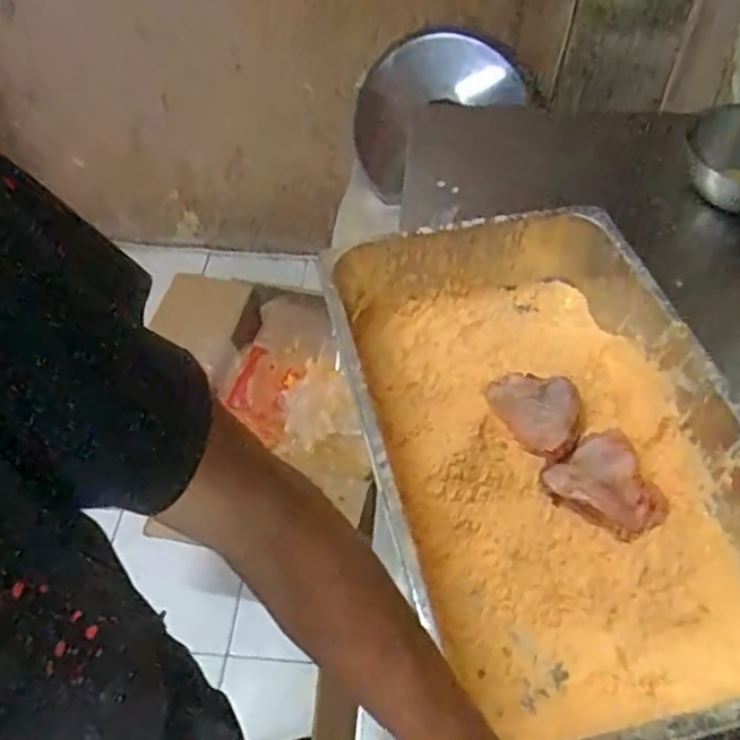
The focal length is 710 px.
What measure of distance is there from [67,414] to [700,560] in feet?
1.910

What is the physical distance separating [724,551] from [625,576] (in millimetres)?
110

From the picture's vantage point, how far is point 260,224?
1.617 m

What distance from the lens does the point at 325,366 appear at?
161.8cm

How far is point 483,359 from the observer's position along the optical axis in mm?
772

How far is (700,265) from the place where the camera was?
1156 mm

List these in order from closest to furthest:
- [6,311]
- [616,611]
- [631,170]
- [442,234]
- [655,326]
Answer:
[6,311] < [616,611] < [655,326] < [442,234] < [631,170]

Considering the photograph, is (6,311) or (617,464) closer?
(6,311)

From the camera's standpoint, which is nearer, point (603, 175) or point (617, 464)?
point (617, 464)

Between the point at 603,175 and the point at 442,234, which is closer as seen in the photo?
the point at 442,234

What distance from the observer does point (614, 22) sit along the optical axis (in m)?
1.384

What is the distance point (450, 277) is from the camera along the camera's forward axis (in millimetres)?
826

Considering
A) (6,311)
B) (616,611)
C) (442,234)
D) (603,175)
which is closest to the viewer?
(6,311)

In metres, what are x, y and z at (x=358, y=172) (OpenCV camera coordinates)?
(-0.034, -0.560, 2.006)

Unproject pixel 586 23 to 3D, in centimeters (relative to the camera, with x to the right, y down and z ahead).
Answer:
(45.1, -72.3, 147.4)

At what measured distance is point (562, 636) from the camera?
59.4 cm

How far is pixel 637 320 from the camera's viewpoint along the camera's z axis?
0.753 metres

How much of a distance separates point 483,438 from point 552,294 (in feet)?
0.813

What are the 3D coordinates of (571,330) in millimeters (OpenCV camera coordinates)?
(238, -46, 834)

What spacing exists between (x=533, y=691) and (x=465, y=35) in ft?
4.724

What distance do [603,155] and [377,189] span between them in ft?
2.305

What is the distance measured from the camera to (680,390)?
68.7 cm

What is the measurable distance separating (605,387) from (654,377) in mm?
48
